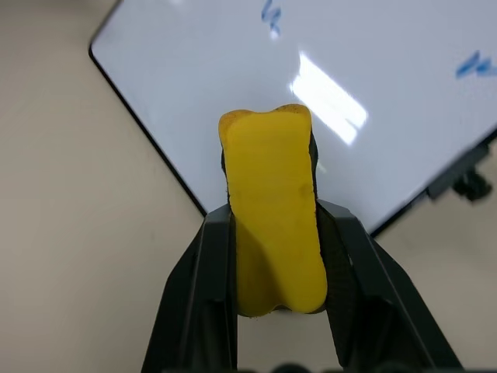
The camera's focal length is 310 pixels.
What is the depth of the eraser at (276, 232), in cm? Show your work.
Actual size ≈ 5.9 cm
Endpoints: (264, 111), (285, 309)
Size in pixels = √((285 - 264)² + (309 - 111)²) = 199 px
Distance from the camera = focal length · actual size / size in pixels = 310 · 5.9 / 199 = 9.2 cm
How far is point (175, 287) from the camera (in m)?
0.065
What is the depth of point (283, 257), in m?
0.083
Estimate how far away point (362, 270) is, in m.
0.066
